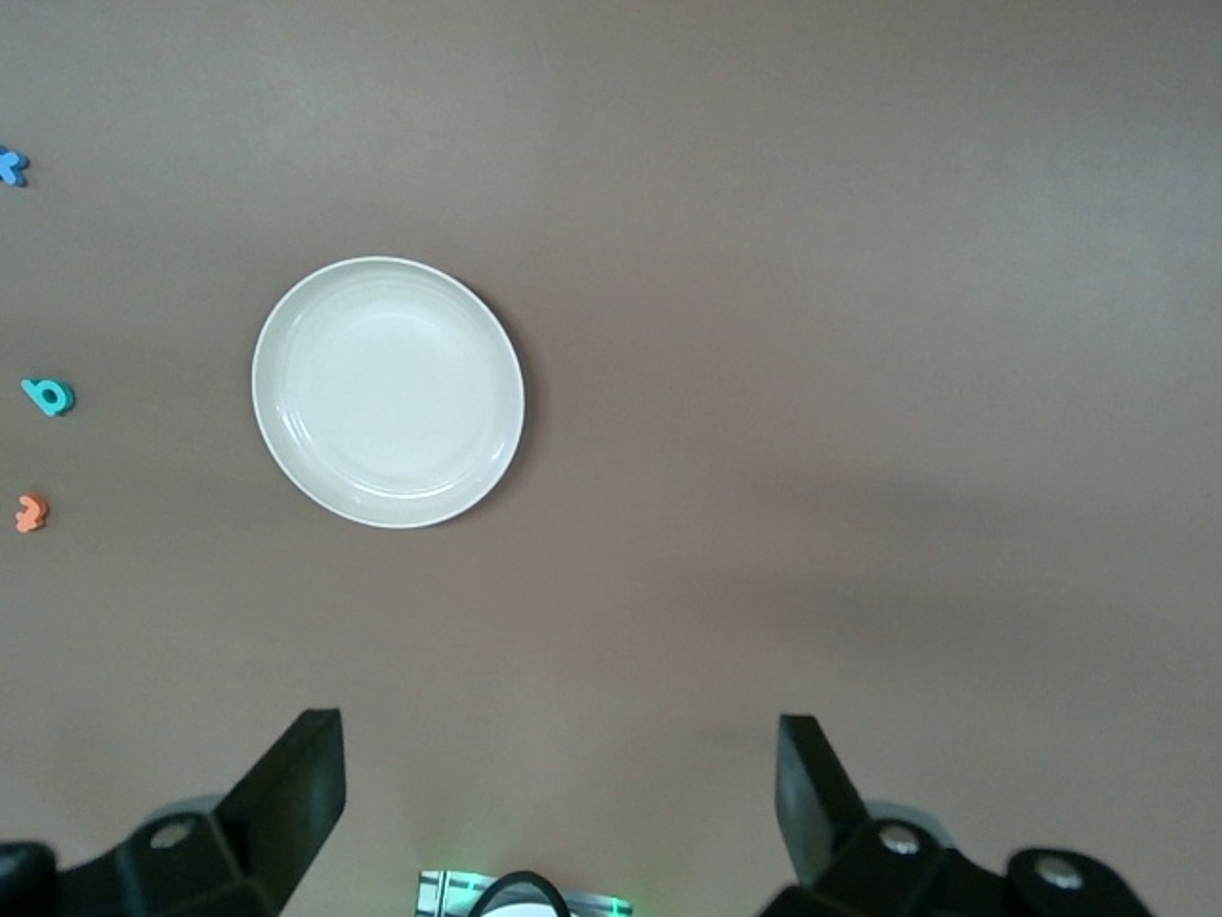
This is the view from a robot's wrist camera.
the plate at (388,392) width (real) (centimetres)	19.9
